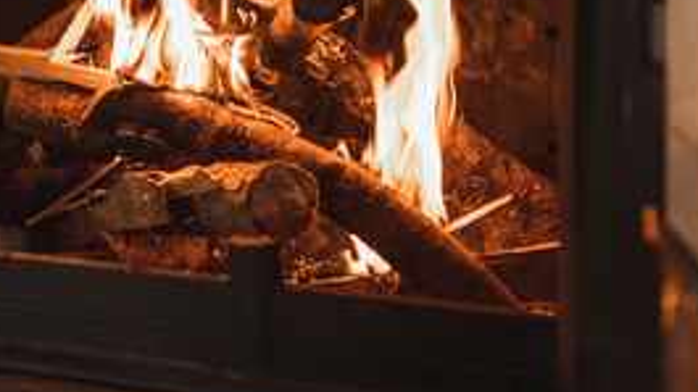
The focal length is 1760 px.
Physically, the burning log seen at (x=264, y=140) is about 13.2 inches in length.
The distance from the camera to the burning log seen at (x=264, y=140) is 42.8 inches.
